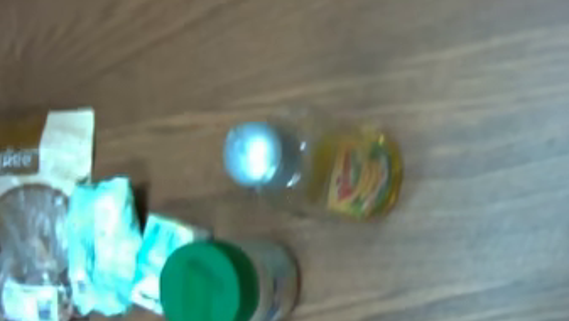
Depth check: is the surface at (x=286, y=27) in front of the surface at (x=394, y=284) from the camera's point of view?
No.
Between the surface at (x=326, y=129) and the surface at (x=73, y=81), which is further from where the shot was taken?
The surface at (x=73, y=81).
how far is it the surface at (x=448, y=34) to the surface at (x=460, y=311)
Approx. 7.6 inches.
Depth of the surface at (x=448, y=34) from the viewer?
Approx. 15.0 inches.
Estimate the camera's range to the surface at (x=205, y=274).
Approx. 14.1 inches.
How far from the camera would you say the surface at (x=460, y=311) is?
Approx. 14.0 inches.
